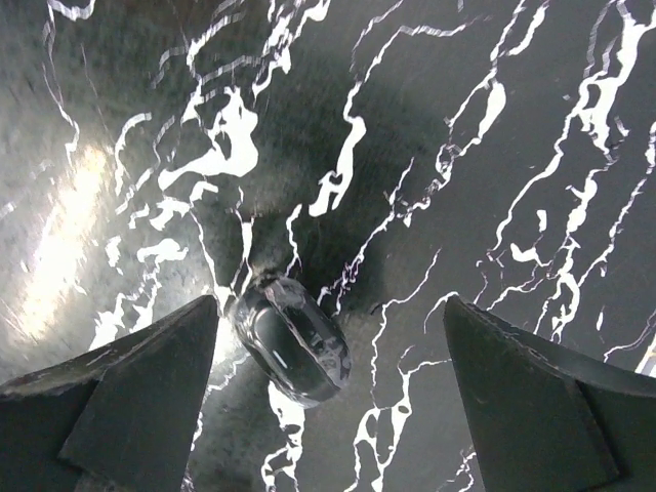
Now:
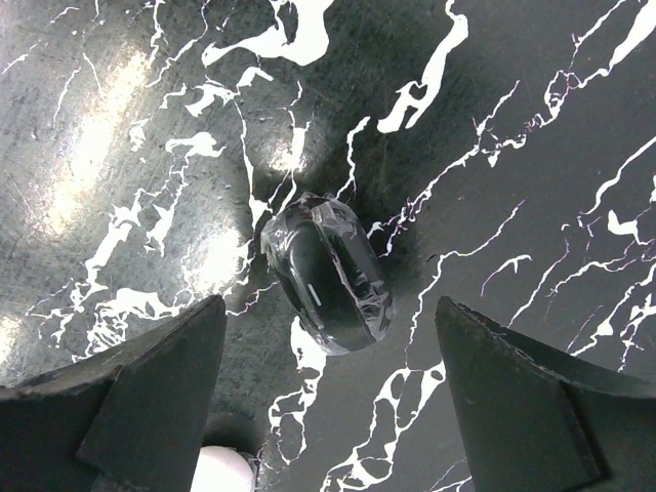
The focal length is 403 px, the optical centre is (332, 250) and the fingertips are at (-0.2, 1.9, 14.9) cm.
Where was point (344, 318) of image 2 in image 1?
[309, 374]
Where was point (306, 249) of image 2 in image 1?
[266, 322]
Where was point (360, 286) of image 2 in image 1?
[316, 345]
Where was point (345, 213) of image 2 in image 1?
[294, 287]
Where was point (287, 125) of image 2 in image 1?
[236, 223]
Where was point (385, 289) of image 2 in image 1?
[340, 343]
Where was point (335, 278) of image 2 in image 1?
[294, 342]
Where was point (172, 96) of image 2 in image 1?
[139, 218]
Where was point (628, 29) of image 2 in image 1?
[485, 108]
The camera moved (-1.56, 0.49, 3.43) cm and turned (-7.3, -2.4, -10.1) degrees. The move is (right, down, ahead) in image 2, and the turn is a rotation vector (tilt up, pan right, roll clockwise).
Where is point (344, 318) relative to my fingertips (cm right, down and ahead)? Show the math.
Match in image 1: (309, 374)
Lens distortion: small
Corrected for the turn = (309, 374) rotated by (7.3, 2.4, 10.1) degrees = (310, 315)
Disparity in x = 310 - 344 = -34 px
Pixels from centre = 310 - 332 = -22 px
Depth = (focal length * move right - pixels from centre * move ahead) / disparity = (403 * (-1.56) - (-22) * 3.43) / (-34) = (-628.68 - (-75.46)) / (-34) = -553.22 / (-34) = 16.3 cm
Right of the camera = (x - centre x) * depth / focal length = (344 - 332) * 16.3 / 403 = 0.5 cm
Down from the camera = (y - centre y) * depth / focal length = (318 - 250) * 16.3 / 403 = 2.8 cm
From the fingertips = (right, down, depth) - fingertips = (0.5, 2.8, 16.3) - (-0.2, 1.9, 14.9) = (0.7, 0.9, 1.4) cm
Would closing now pinch that exact spot? maybe
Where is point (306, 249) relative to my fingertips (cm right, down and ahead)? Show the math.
Match in image 1: (266, 322)
Lens distortion: small
Corrected for the turn = (266, 322) rotated by (7.3, 2.4, 10.1) degrees = (277, 259)
Disparity in x = 277 - 306 = -29 px
Pixels from centre = 277 - 332 = -55 px
Depth = (focal length * move right - pixels from centre * move ahead) / disparity = (403 * (-1.56) - (-55) * 3.43) / (-29) = (-628.68 - (-188.65)) / (-29) = -440.03 / (-29) = 15.2 cm
Right of the camera = (x - centre x) * depth / focal length = (306 - 332) * 15.2 / 403 = -1.0 cm
Down from the camera = (y - centre y) * depth / focal length = (249 - 250) * 15.2 / 403 = 0.0 cm
From the fingertips = (right, down, depth) - fingertips = (-1.0, 0.0, 15.2) - (-0.2, 1.9, 14.9) = (-0.8, -1.9, 0.3) cm
Would closing now pinch that exact spot? no
